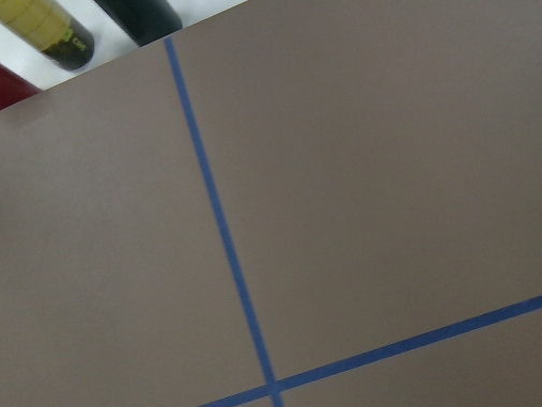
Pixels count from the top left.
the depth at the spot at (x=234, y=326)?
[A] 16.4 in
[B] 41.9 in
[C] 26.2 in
A
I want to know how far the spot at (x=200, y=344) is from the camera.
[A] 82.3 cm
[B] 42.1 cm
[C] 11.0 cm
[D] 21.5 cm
B
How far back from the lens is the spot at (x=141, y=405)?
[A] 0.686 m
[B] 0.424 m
B
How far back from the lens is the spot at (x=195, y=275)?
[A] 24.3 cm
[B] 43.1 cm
B
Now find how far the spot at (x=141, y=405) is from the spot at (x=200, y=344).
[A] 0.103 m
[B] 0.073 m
B
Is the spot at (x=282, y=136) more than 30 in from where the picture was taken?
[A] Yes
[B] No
B
